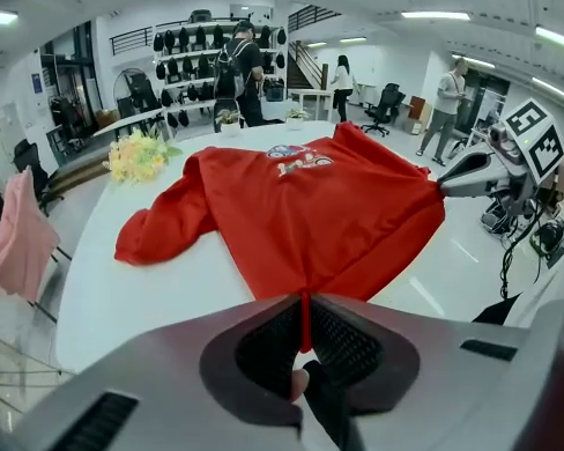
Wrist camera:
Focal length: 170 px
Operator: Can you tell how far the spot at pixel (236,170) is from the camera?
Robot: 28 centimeters
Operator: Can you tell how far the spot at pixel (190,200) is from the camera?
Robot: 26 centimeters
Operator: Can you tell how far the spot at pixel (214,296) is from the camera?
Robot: 17 centimeters
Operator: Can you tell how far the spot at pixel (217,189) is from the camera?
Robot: 25 centimeters
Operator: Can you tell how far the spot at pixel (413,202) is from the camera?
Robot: 19 centimeters
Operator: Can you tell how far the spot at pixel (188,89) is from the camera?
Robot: 202 centimeters
